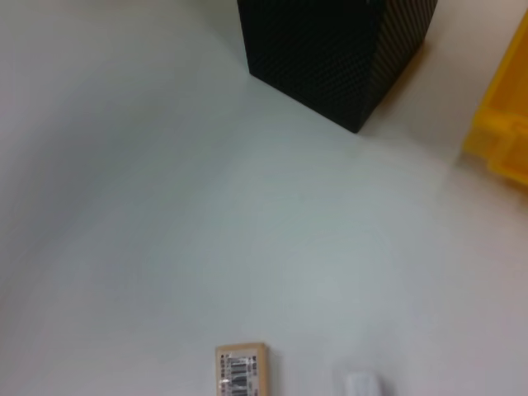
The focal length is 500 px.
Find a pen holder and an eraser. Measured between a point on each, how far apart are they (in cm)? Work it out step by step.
Pen holder: at (338, 49), depth ≈ 21.1 cm
Eraser: at (241, 372), depth ≈ 21.5 cm
Offset in the image plane ≈ 14.3 cm
Depth offset = 21.5 − 21.1 = 0.4 cm
Distance = √(offset in the image plane² + depth offset²) = √(14.3² + 0.4²) = 14.3 cm
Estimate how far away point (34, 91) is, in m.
0.29
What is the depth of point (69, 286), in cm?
24.6
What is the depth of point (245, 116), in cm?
27.2
